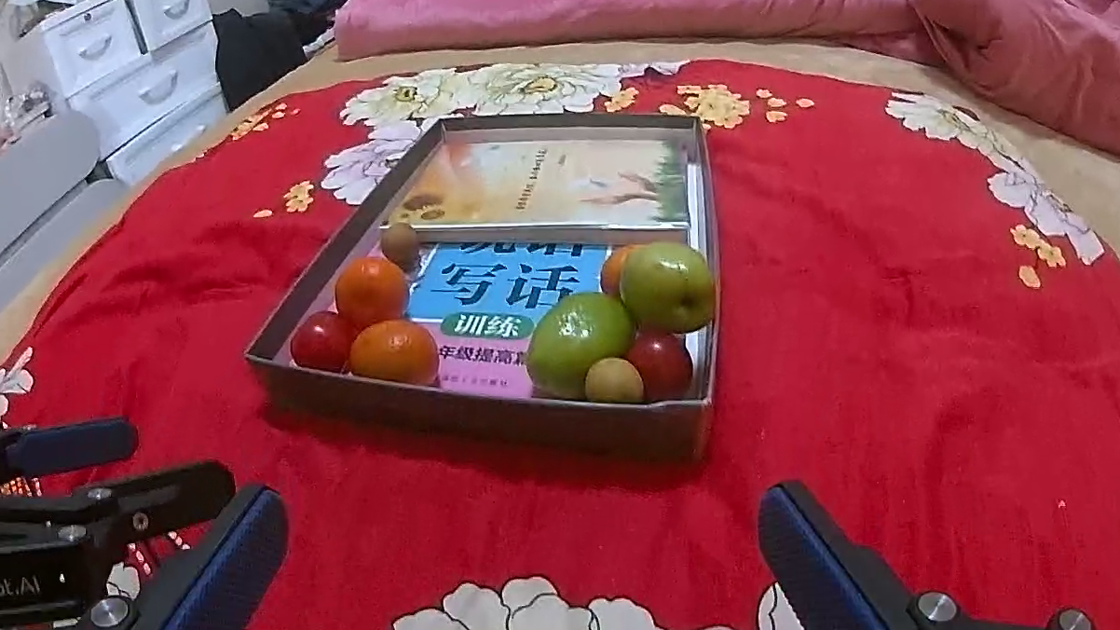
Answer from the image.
### Now find how far the small orange @ (401, 352) is from the pink duvet @ (949, 7). [cm]
approx. 69 centimetres

### What distance separates the pink duvet from the camera? [cm]
approx. 45 centimetres

### width of the small orange @ (401, 352)? [cm]
approx. 3 centimetres

### Actual length of the small orange @ (401, 352), please. [cm]
approx. 4 centimetres

